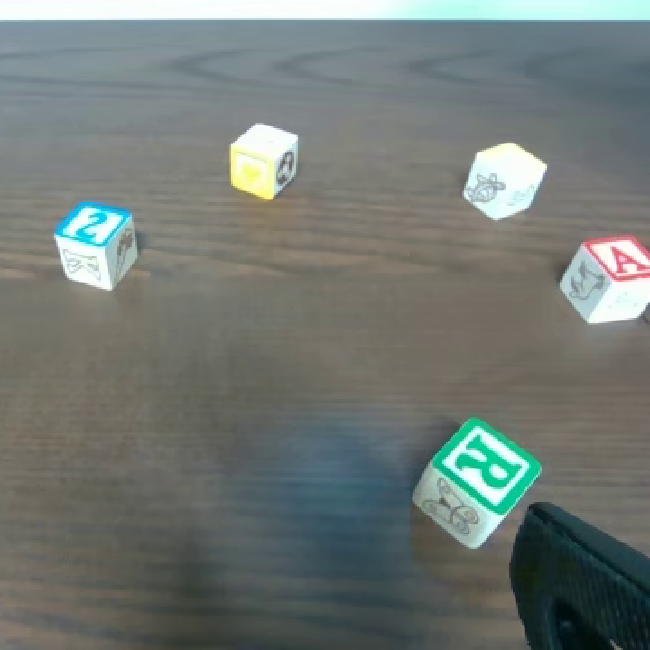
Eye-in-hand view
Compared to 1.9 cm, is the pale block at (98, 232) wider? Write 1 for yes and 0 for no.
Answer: 1
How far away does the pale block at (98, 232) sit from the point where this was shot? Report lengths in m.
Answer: 0.288 m.
